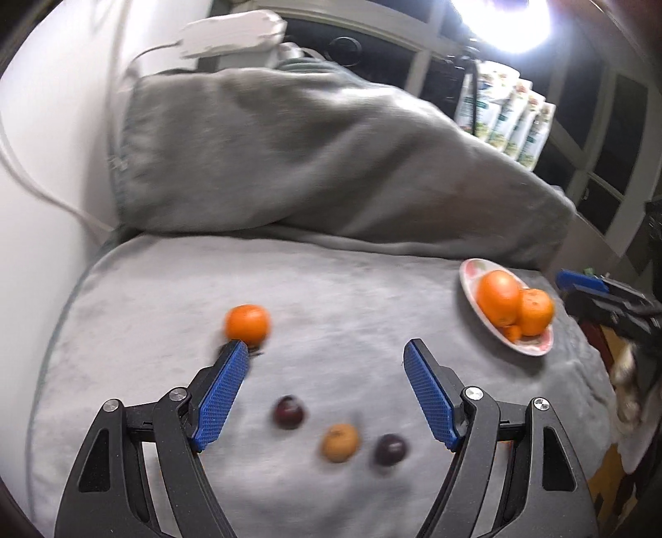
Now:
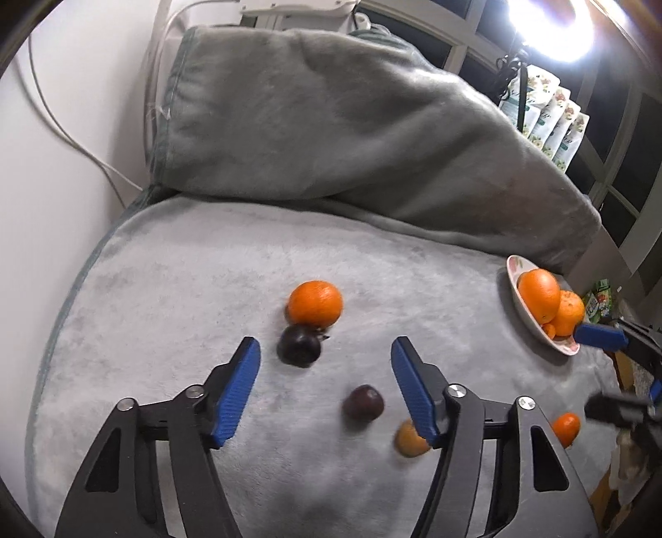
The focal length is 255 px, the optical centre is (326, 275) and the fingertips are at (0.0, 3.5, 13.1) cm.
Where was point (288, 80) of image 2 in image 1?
[222, 120]
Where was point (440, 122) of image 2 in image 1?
[372, 138]
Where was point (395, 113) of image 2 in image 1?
[323, 137]
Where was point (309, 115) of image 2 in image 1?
[244, 151]
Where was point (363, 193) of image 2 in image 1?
[309, 216]
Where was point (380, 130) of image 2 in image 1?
[311, 155]
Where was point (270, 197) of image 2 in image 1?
[220, 229]
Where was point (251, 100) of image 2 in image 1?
[193, 144]
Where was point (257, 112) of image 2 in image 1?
[200, 154]
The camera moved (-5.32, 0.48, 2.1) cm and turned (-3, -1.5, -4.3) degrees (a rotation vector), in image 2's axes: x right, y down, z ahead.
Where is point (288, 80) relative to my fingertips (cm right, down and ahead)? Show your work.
In image 1: (222, 120)
Lens distortion: too large to triangulate
Depth by eye ≈ 18.5 cm
Right of the camera ≈ -3.6 cm
Down from the camera ≈ -18.3 cm
Offset = (right, down, depth) − fingertips = (-3.6, -18.3, 18.5) − (0.0, 3.5, 13.1) = (-3.6, -21.8, 5.4) cm
If I closed now, would that point be between the fingertips? no
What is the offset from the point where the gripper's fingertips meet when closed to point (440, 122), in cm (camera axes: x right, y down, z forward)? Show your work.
In image 1: (372, 138)
Lens distortion: too large to triangulate
Depth by eye ≈ 21.3 cm
Right of the camera ≈ 12.0 cm
Down from the camera ≈ -16.1 cm
Offset = (right, down, depth) − fingertips = (12.0, -16.1, 21.3) − (0.0, 3.5, 13.1) = (12.0, -19.6, 8.2) cm
If I closed now, would that point be between the fingertips? no
